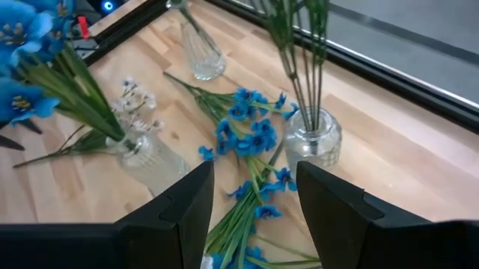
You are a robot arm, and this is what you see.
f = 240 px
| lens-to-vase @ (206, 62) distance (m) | 0.451 |
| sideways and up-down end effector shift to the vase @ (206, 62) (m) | 0.068 left; 0.020 up |
